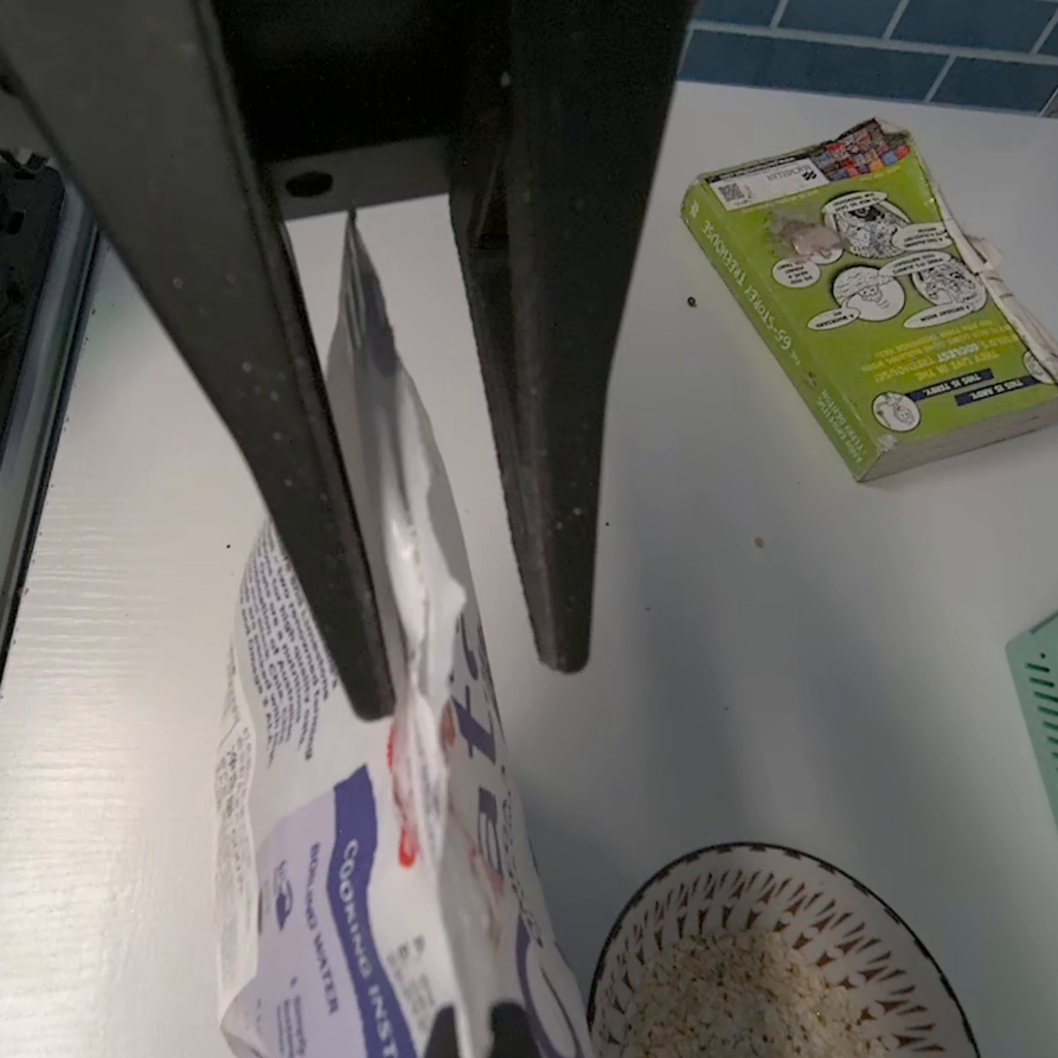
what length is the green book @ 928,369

0.20 m, roughly.

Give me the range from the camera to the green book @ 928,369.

0.41 m.

